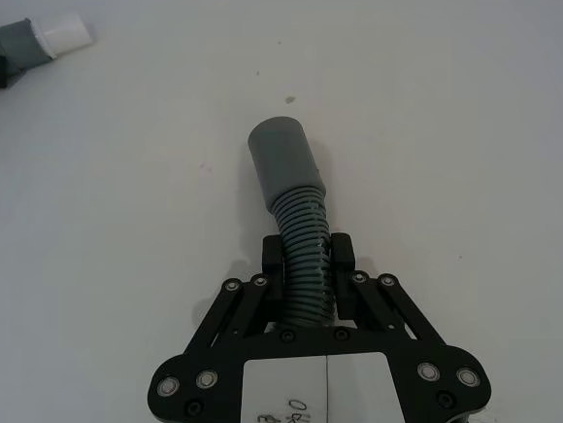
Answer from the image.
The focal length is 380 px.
How far off is the surface at column 389, row 397 from whoever took this picture in centimetres? No need to be exact. Digits only.
10

what's the real distance the surface at column 93, row 378 to the white label @ column 325, row 388
Answer in centimetres. No need to be exact. Digits only.
10

What's the distance from my viewpoint to the white label @ column 325, row 388 in centimetres? No need to be exact. Digits only.
10

Order the surface at column 93, row 378 and the surface at column 300, row 116 by distance to the camera: which is closest?
surface at column 93, row 378

is the surface at column 115, row 247 nearer to camera compared to the surface at column 216, row 363
Write 1 for yes and 0 for no.
0

the depth at the surface at column 454, row 206 in centimetres? No need to be exact. Digits only.
16

Estimate how far the surface at column 246, row 198 lies from the surface at column 300, row 116 in the physical scene. Answer in centimetres. No need to be exact. Digits only.
5

